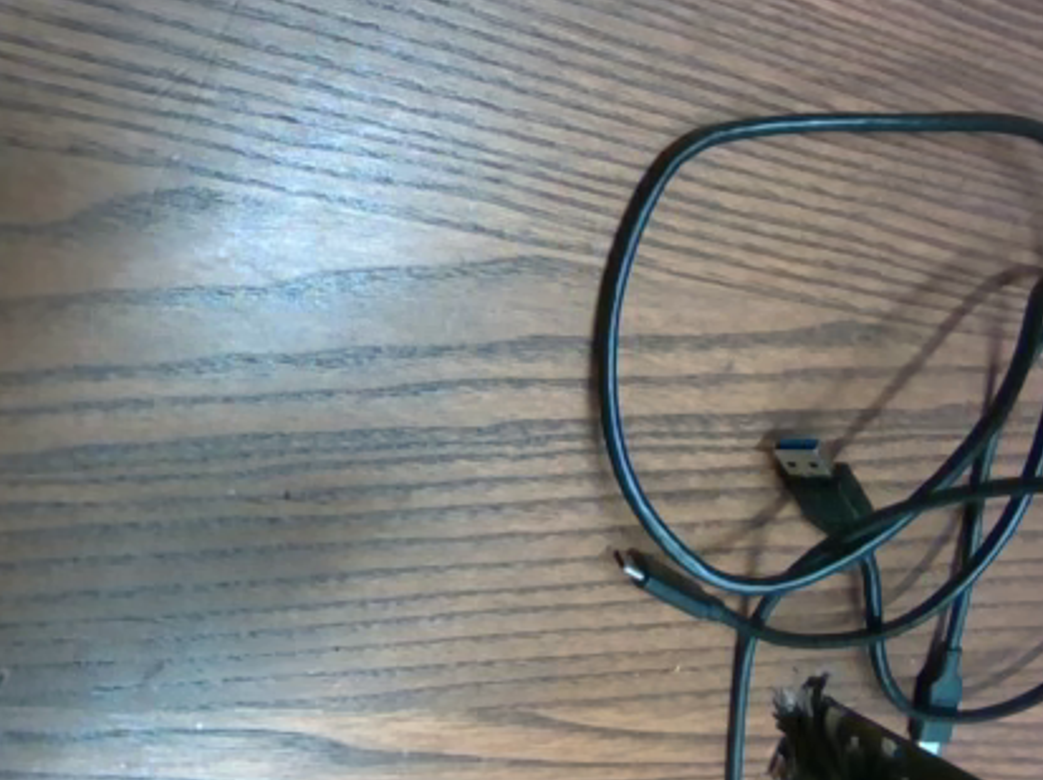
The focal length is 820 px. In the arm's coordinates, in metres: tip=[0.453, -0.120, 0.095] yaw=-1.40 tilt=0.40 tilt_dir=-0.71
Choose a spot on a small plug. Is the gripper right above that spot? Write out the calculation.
Small plug: at (938, 692)
Where the gripper would land: (259, 507)
Error right in the image ≈ 0.220 m
Error up in the image ≈ -0.079 m
Image right, in the arm's axes = (cos(yaw), sin(yaw)) = (cos(-1.40), sin(-1.40)) = (0.170, -0.985)
Image up, in the arm's axes = (-sin(yaw), cos(yaw)) = (0.985, 0.170)
Move = error right × image right + error up × image up = 0.220 × (0.170, -0.985) + (-0.079) × (0.985, 0.170) = (-0.040, -0.230) m
Target = tip + move = (0.453, -0.120) + (-0.040, -0.230) = (0.413, -0.350) m
Distance to move = √((-0.040)² + (-0.230)²) = 0.233 m
Lined up (within 0.02 m)? 0.233 ≥ 0.02, so no
